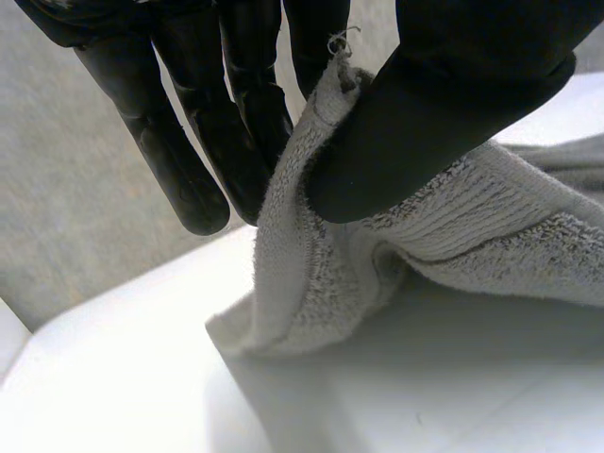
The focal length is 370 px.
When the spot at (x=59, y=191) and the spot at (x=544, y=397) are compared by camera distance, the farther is the spot at (x=59, y=191).
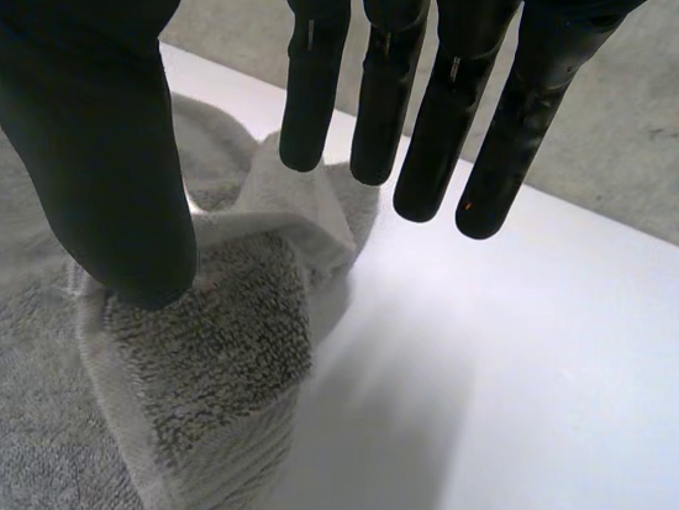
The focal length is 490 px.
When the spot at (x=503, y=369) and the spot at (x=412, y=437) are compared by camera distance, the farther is the spot at (x=503, y=369).
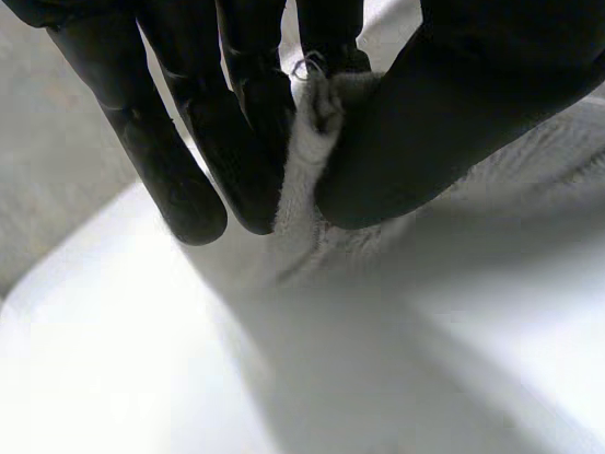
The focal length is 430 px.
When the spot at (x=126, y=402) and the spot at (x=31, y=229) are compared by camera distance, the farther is the spot at (x=31, y=229).
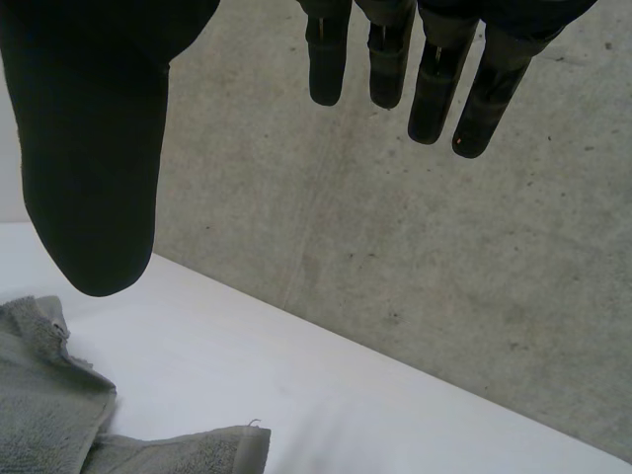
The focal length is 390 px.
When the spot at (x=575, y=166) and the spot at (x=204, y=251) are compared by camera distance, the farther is the spot at (x=204, y=251).
